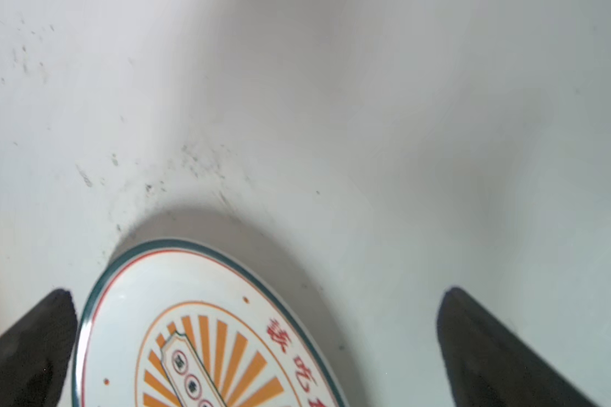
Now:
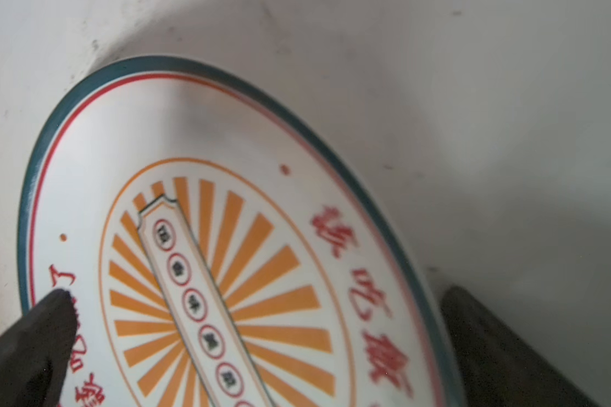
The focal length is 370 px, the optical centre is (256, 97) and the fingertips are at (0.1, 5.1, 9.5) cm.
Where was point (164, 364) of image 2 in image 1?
out of view
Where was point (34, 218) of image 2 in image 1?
[84, 370]
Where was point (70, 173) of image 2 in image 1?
[109, 328]
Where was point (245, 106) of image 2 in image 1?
[217, 265]
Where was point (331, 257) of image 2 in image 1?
[282, 353]
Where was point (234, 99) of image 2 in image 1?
[210, 261]
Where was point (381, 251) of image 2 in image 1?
[302, 344]
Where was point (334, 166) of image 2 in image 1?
[269, 297]
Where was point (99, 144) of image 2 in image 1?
[129, 302]
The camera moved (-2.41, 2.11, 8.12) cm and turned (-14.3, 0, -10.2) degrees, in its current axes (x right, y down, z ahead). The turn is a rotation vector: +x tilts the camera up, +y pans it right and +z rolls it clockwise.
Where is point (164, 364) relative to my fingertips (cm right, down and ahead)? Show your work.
Same point in image 1: out of view, so can't triangulate
Estimated depth ≈ 14.1 cm
Right of the camera ≈ -3.5 cm
Down from the camera ≈ 9.5 cm
From the fingertips = (right, down, depth) - fingertips = (-3.5, 9.5, 14.1) - (0.1, 5.1, 9.5) = (-3.6, 4.4, 4.6) cm
Between the fingers? no
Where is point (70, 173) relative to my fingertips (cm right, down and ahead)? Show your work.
Same point in image 1: (109, 328)
Lens distortion: small
Without the rotation = (109, 328) rotated by (14.3, 0, 10.2) degrees = (97, 190)
Shift in x = 97 - 70 = 27 px
Pixels from centre = 97 - 256 = -159 px
Depth = (focal length * move right - pixels from centre * move ahead) / shift = (370 * (-2.41) - (-159) * 8.12) / 27 = (-891.7 - (-1291.08)) / 27 = 399.38 / 27 = 14.8 cm
Right of the camera ≈ -7.5 cm
Down from the camera ≈ 2.8 cm
From the fingertips = (right, down, depth) - fingertips = (-7.5, 2.8, 14.8) - (0.1, 5.1, 9.5) = (-7.6, -2.3, 5.3) cm
Between the fingers? no
